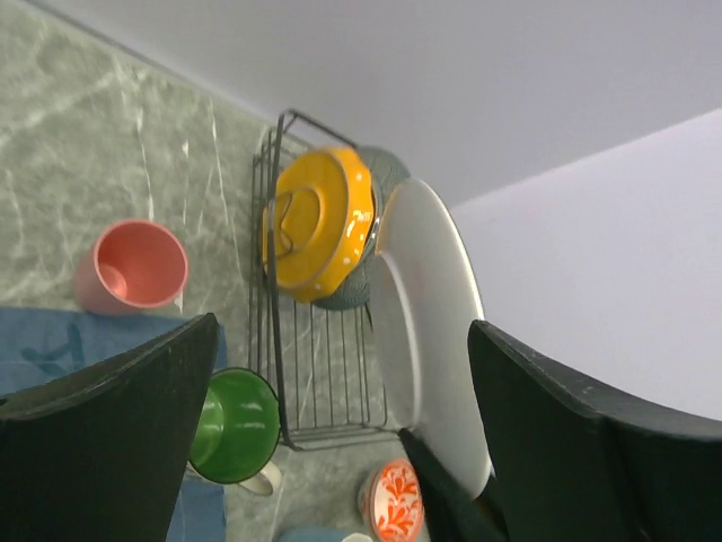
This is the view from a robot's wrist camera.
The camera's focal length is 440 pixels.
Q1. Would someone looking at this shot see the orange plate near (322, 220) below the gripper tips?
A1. No.

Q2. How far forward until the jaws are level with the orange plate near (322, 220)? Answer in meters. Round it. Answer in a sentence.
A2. Measured along the approach axis, the fingertips are short of the orange plate near (322, 220) by 0.28m.

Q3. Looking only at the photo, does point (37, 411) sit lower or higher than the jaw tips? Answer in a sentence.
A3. In the photo, point (37, 411) appears lower than the jaw tips.

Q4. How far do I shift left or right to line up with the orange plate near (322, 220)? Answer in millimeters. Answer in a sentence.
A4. Relative to the jaws, the side-to-side position of the orange plate near (322, 220) is 40mm left.

